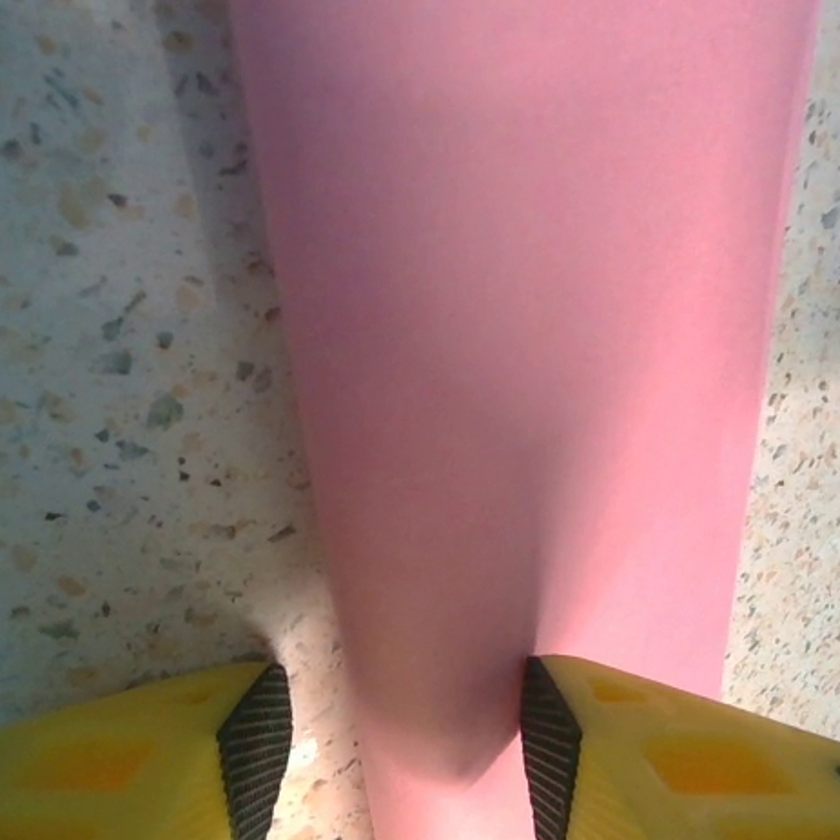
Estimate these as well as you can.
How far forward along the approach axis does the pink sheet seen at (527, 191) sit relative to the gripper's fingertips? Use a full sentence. Along the tool axis, the pink sheet seen at (527, 191) sits beyond the tool tip by 0.7 inches.
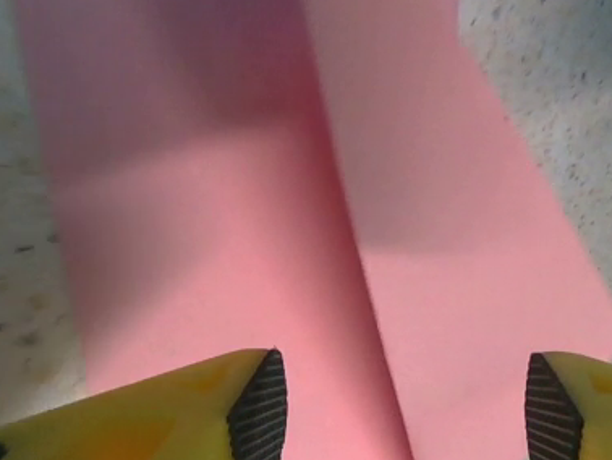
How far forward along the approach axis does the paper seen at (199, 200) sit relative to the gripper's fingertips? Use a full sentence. Along the tool axis, the paper seen at (199, 200) sits beyond the tool tip by 0.8 inches.
